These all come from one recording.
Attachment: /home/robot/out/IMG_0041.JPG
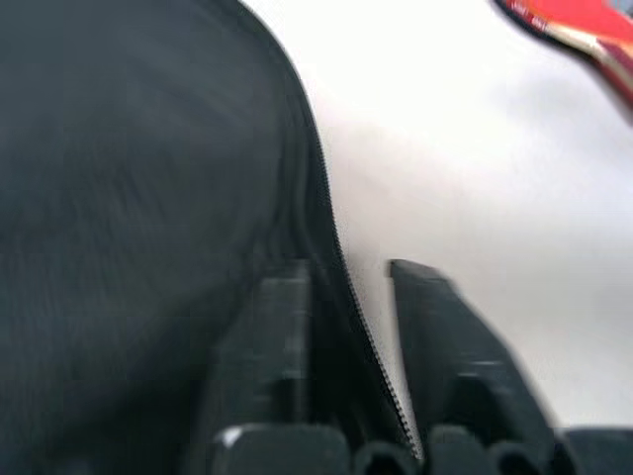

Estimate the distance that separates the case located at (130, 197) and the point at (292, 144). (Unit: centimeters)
5.1 cm

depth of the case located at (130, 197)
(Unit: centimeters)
10.5 cm

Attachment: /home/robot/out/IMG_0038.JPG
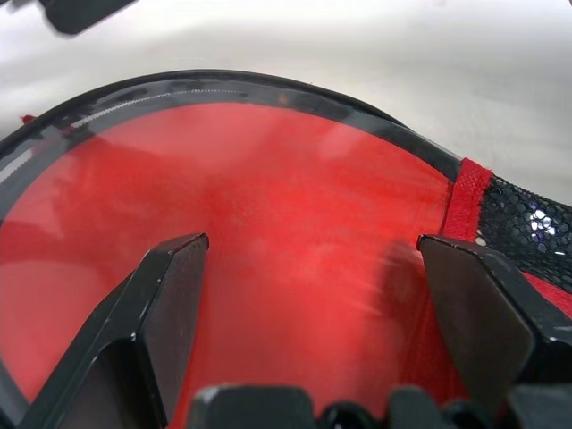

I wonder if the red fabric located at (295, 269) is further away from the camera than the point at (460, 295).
Yes

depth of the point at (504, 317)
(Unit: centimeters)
6.5 cm

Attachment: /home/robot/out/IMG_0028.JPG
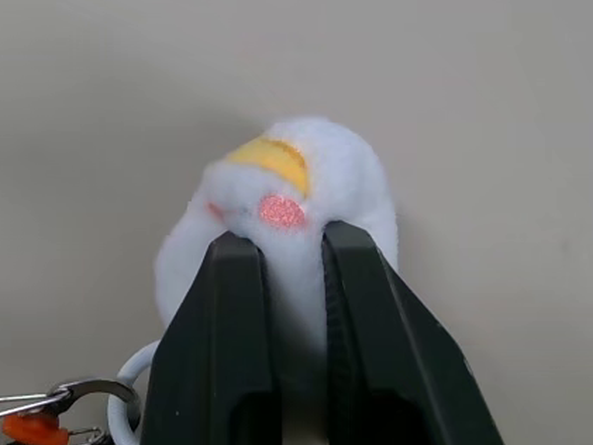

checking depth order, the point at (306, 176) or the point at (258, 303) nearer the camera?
The point at (258, 303)

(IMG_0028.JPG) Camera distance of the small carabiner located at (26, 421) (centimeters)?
10.1 cm

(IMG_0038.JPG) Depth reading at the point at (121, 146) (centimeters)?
13.5 cm

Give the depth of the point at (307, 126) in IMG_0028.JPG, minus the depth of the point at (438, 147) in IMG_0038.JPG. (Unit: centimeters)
-3.5 cm

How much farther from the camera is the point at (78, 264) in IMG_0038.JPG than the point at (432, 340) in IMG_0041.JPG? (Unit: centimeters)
3.7 cm

